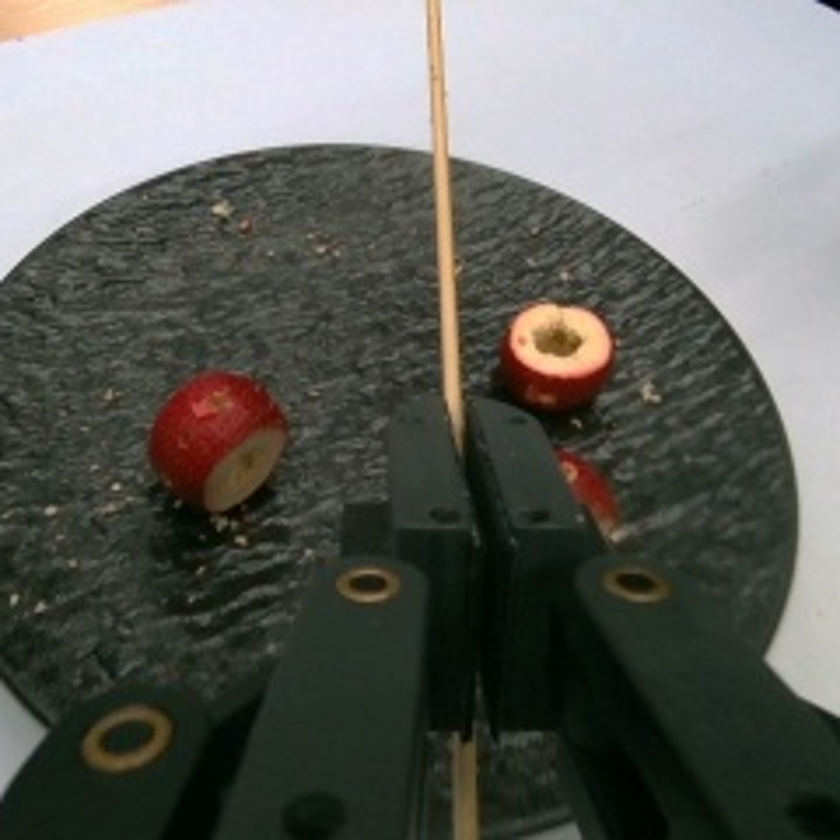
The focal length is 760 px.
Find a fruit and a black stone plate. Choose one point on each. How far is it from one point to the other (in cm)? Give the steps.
Fruit: pixel (222, 428), depth ≈ 15.9 cm
Black stone plate: pixel (250, 267), depth ≈ 22.8 cm
Gap in the image plane ≈ 4.8 cm
Depth gap = 22.8 - 15.9 = 6.9 cm
Distance = √(gap in the image plane² + depth gap²) = √(4.8² + 6.9²) = 8.4 cm
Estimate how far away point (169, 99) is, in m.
0.303
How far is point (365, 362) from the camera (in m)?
0.214
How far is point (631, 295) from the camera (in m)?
0.229
